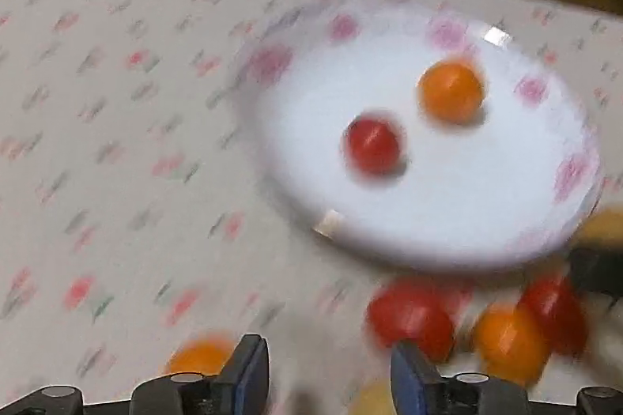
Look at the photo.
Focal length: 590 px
> Pulling a blind down over this picture from the top, which disappears first: the cherry tomato @ (553, 301) or the small orange @ (451, 90)?
the small orange
> Once the photo is flipped top to bottom, which side of the frame holds the cherry-print cloth @ (39, 201), right or left?
left
> Sliding the small orange @ (451, 90) straight sideways in the image until it meets the cherry tomato @ (553, 301), which direction would it travel: right or left?
right
> Would lifting the cherry-print cloth @ (39, 201) straight up in the picture leave it on the left side of the image?
yes
> For a vector drawn from the small orange @ (451, 90) to the cherry tomato @ (553, 301) in image coordinates, does its horizontal component point right or left?
right
